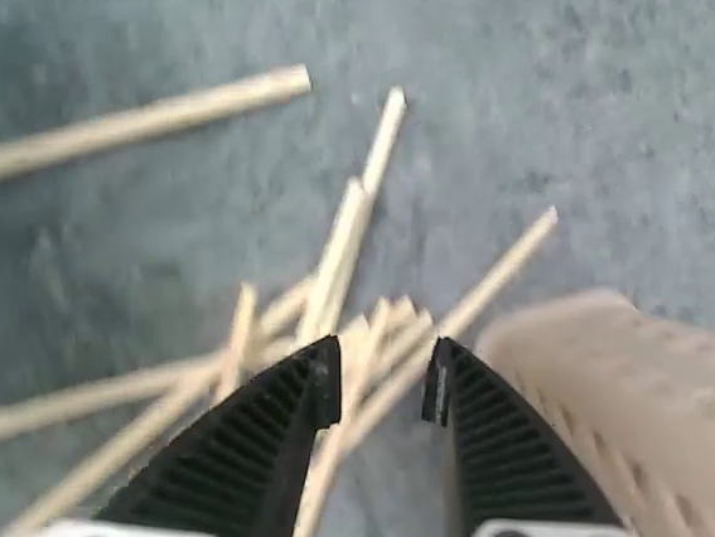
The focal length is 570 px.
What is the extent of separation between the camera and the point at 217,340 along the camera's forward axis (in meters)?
0.203

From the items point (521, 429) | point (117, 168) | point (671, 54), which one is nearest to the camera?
point (521, 429)

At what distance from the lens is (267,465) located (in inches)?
3.69

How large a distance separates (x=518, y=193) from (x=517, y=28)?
0.062 meters

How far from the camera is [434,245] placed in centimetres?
21.4

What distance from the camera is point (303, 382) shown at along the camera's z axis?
116 millimetres

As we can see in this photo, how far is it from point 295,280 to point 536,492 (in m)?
0.133

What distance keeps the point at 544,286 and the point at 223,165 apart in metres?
0.131

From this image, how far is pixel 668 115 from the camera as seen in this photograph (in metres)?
0.229

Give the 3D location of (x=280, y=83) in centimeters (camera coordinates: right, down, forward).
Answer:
(-2.6, -6.3, 19.6)

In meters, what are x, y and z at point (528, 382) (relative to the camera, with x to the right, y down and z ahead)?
(0.057, 0.038, 0.187)

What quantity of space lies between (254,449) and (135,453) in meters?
0.125

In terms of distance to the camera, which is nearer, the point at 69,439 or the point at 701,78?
the point at 69,439

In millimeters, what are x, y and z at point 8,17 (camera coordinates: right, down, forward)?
(-108, -78, 180)

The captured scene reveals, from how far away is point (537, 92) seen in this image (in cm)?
21.7

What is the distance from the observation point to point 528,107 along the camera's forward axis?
21.7 cm

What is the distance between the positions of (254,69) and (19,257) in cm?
9.7

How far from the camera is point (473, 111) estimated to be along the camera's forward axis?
0.697 feet

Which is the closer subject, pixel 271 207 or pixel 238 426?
pixel 238 426

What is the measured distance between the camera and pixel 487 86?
21.2cm

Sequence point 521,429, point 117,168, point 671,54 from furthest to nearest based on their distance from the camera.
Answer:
point 671,54 > point 117,168 > point 521,429

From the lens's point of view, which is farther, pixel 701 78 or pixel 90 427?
pixel 701 78

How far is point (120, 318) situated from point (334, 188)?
85 millimetres
